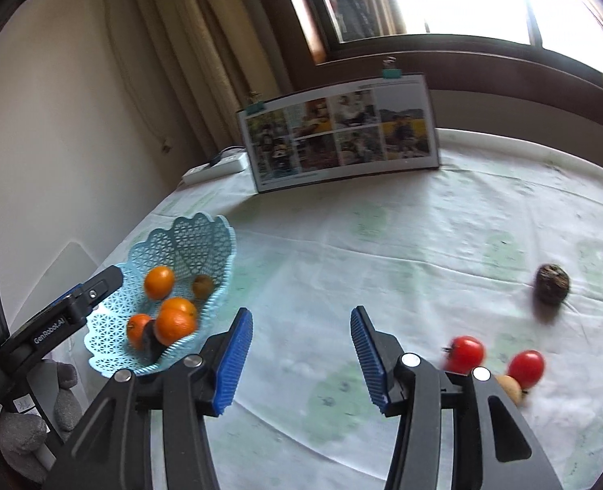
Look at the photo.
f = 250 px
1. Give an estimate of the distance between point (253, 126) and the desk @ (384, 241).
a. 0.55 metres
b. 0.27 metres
b.
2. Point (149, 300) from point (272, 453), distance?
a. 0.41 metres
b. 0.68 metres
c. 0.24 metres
c.
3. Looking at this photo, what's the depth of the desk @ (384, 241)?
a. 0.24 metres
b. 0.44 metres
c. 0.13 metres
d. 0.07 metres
a.
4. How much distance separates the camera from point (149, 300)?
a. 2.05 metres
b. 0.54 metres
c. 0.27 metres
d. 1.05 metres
c.
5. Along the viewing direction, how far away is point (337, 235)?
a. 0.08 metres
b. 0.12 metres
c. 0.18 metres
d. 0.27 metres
d.
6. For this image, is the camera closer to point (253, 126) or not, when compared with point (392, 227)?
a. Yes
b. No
b.
